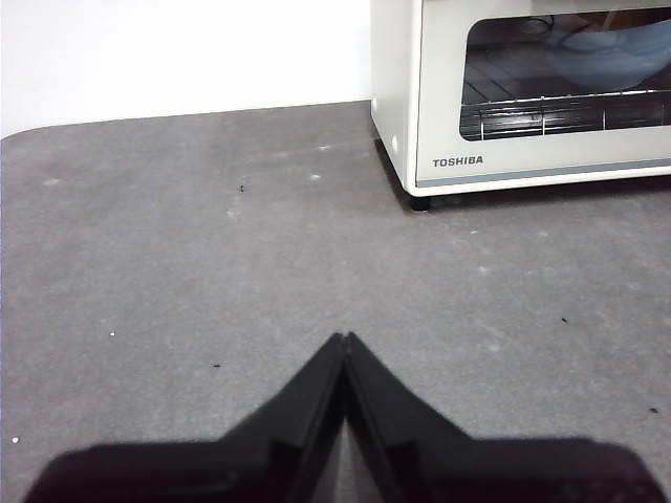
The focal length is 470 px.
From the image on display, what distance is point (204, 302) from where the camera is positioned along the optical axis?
1.086 feet

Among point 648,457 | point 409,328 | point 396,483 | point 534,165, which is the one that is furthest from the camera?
point 534,165

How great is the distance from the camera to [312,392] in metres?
0.095

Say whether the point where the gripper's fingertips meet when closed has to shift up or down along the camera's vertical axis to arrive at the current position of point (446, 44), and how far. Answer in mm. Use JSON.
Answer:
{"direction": "up", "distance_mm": 172}

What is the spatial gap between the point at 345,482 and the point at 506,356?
0.120 meters

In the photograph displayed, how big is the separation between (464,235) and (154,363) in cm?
24.8

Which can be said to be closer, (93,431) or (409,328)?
(93,431)

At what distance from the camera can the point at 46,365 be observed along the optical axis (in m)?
0.289

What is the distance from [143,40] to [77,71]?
99 mm

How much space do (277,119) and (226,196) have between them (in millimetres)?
225

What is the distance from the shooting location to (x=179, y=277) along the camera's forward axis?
357mm

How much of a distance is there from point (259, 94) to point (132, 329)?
0.453 meters

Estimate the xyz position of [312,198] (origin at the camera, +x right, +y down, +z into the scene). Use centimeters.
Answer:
(-2.9, -5.2, 45.5)

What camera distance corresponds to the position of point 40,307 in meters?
0.335

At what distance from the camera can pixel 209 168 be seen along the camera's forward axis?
0.524 meters

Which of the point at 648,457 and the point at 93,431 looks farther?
the point at 93,431

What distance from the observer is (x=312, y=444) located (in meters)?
0.081

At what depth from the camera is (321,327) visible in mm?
305

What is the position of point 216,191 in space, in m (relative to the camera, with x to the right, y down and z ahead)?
(-0.127, -0.061, 0.477)

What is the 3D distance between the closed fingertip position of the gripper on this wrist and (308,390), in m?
0.029

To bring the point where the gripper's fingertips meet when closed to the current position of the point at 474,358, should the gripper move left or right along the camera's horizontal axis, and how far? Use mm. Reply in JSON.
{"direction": "right", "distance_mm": 75}

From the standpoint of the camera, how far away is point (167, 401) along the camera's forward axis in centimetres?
26.1

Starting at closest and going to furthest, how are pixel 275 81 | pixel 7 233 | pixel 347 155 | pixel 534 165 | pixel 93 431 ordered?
pixel 93 431, pixel 534 165, pixel 7 233, pixel 347 155, pixel 275 81

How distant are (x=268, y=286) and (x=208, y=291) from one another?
0.043 meters

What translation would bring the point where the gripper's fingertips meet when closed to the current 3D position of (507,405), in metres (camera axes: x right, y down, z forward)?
(0.085, 0.050, 0.127)

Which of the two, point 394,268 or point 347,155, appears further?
point 347,155

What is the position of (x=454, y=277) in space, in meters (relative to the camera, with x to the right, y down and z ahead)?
(0.080, 0.018, 0.343)
